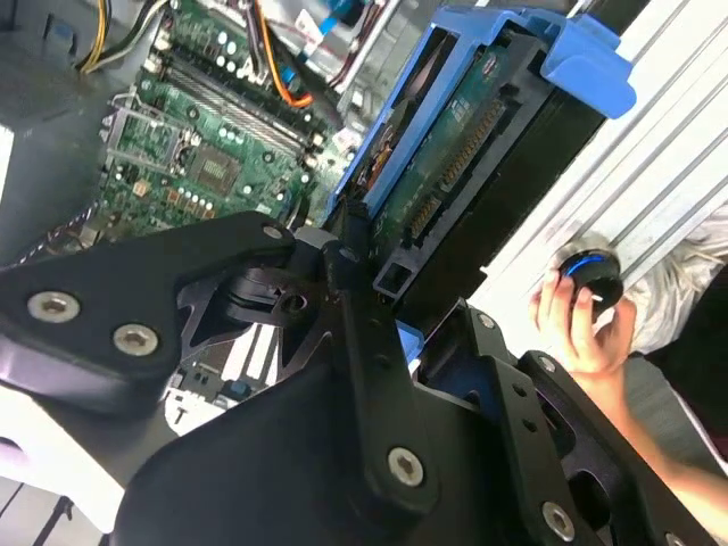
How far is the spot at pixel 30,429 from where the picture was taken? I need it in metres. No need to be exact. 0.06 m
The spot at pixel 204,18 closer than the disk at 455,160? no
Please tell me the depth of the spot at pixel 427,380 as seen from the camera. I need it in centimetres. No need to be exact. 12 cm
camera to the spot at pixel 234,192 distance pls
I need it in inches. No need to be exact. 17 in
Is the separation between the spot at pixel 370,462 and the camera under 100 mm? yes
